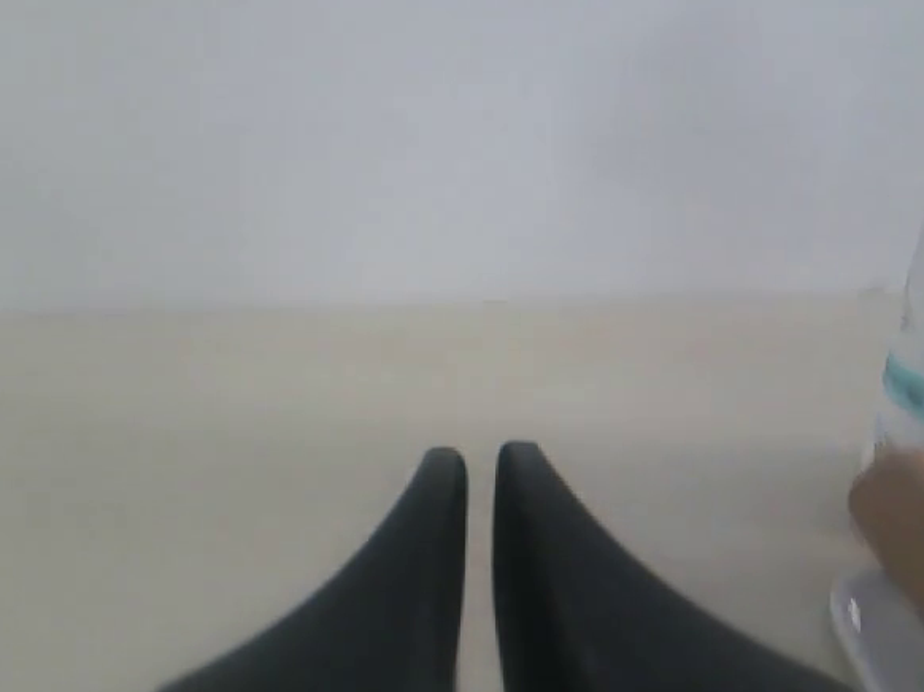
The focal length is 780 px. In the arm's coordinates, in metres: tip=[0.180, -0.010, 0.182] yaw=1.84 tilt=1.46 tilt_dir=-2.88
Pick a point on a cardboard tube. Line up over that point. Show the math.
Cardboard tube: pixel (918, 518)
Where the gripper would land: below the picture
Error right in the picture ≈ 0.192 m
Error up in the picture ≈ 0.178 m
Picture right, in the arm's axes = (cos(yaw), sin(yaw)) = (cos(1.84), sin(1.84)) = (-0.266, 0.964)
Picture up, in the arm's axes = (-sin(yaw), cos(yaw)) = (-0.964, -0.266)
Move = error right · picture right + error up · picture up = 0.192 · (-0.266, 0.964) + 0.178 · (-0.964, -0.266) = (-0.223, 0.138) m
Goal = tip + move = (0.180, -0.010) + (-0.223, 0.138) = (-0.043, 0.128) m
Distance to move = √((-0.223)² + 0.138²) = 0.262 m
Lined up before the move (within 0.02 m)? 0.262 ≥ 0.02, so no
